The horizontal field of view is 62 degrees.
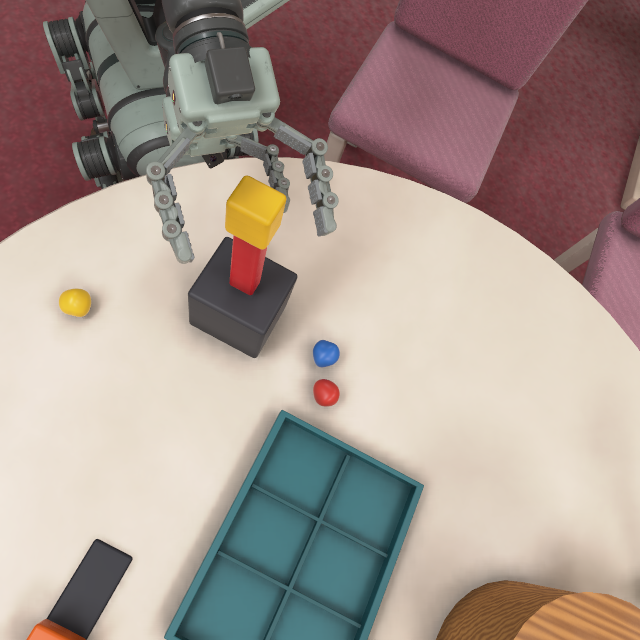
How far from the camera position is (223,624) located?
68.3cm

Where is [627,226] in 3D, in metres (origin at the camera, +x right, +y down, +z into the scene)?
(0.810, -0.246, 1.390)

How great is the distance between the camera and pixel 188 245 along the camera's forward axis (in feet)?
1.424

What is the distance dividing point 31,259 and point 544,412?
86.2 cm

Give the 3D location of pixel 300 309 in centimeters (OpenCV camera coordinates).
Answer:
(-3.2, -1.7, 86.7)

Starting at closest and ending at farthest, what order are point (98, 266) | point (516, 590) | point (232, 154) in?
point (516, 590) → point (98, 266) → point (232, 154)

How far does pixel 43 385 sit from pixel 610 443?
90.8cm

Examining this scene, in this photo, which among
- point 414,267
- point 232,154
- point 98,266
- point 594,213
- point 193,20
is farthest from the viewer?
point 594,213

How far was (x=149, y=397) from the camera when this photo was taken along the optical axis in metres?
0.769

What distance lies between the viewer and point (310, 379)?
830 mm

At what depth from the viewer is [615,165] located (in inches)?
87.37

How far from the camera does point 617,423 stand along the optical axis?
91.9 centimetres

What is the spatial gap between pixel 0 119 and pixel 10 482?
145.7 centimetres

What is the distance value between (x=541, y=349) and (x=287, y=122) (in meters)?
1.363

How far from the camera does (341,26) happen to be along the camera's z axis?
2162mm

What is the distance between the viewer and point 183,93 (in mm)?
420

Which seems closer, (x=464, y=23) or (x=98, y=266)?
(x=98, y=266)

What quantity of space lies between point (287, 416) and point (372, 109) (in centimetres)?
94.0

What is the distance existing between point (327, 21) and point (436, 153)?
113.8cm

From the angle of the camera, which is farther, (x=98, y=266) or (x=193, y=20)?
(x=98, y=266)

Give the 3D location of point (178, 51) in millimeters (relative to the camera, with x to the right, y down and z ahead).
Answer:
(-117, -222, 438)

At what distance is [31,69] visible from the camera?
5.854ft
